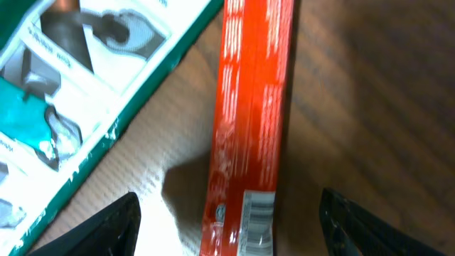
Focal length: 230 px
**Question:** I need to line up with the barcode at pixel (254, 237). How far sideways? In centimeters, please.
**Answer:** From here, 1.2 cm right.

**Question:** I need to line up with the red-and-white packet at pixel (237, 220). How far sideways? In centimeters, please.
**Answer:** From here, 0.5 cm right.

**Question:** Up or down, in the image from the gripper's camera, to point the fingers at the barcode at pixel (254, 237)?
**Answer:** I'd say down.

